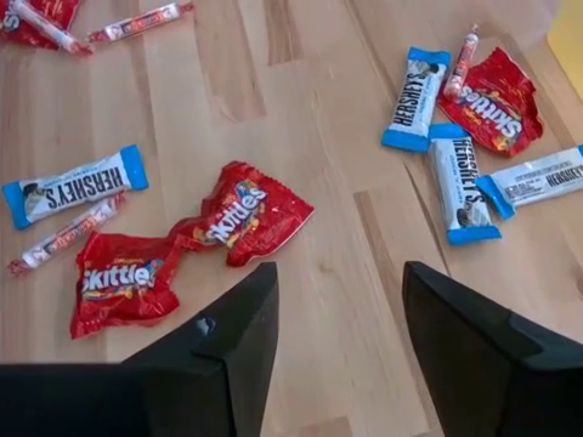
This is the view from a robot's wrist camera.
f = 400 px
Query: Which way must the red packet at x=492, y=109 move to be centred horizontally in the photo, right or left?
Result: left
Query: Assess: does a 3.4 in forward motion of the gripper leave the fingertips short of the red packet?
Result: Yep.
Query: Should the gripper move down or up in the image if it needs to back off from the red packet?
Result: down
